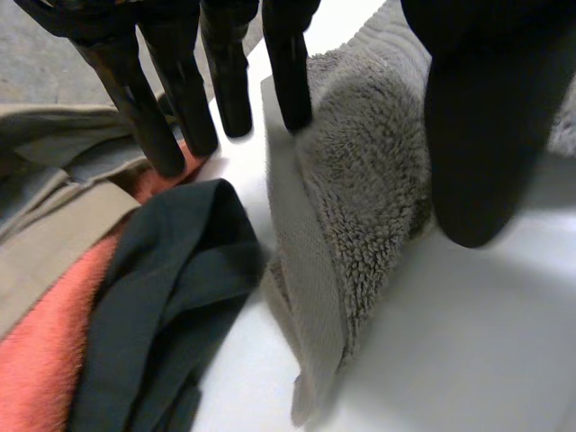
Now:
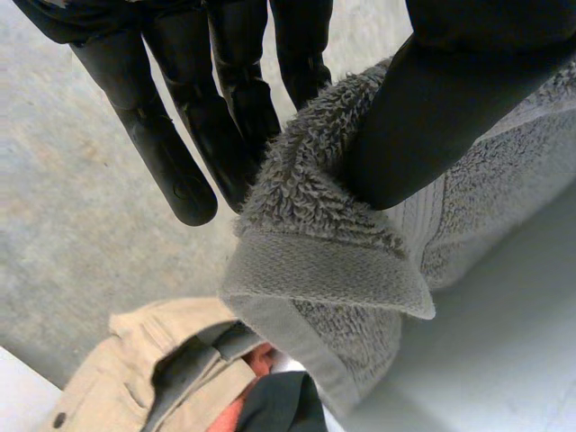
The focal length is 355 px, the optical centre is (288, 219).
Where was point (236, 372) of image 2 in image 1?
[101, 200]
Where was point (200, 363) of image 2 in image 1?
[27, 189]
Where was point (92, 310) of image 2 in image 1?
out of view
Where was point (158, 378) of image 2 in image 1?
out of view
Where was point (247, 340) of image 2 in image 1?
[121, 156]
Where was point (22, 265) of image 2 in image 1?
out of view
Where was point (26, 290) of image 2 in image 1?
out of view
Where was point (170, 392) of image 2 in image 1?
out of view
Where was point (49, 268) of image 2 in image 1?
out of view
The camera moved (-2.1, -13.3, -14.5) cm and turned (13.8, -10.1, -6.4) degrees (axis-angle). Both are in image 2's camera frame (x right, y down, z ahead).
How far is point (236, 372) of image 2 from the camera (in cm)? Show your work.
Same point in image 1: (101, 200)
Lens distortion: small
With the camera's turn undone = (101, 200) rotated by (-13.8, 10.1, 6.4) degrees = (172, 268)
Parallax in y = 268 - 372 = -104 px
Pixels from centre = 268 - 219 = 49 px
Depth = (focal length * move down - pixels from centre * move ahead) / parallax = (355 * (-13.3) - 49 * (-14.5)) / (-104) = (-4721.5 - (-710.5)) / (-104) = -4011 / (-104) = 38.6 cm
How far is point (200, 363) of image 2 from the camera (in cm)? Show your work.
Same point in image 1: (27, 189)
Lens distortion: small
With the camera's turn undone = (27, 189) rotated by (-13.8, 10.1, 6.4) degrees = (113, 251)
Parallax in y = 251 - 363 = -112 px
Pixels from centre = 251 - 219 = 32 px
Depth = (focal length * move down - pixels from centre * move ahead) / parallax = (355 * (-13.3) - 32 * (-14.5)) / (-112) = (-4721.5 - (-464)) / (-112) = -4257.5 / (-112) = 38.0 cm
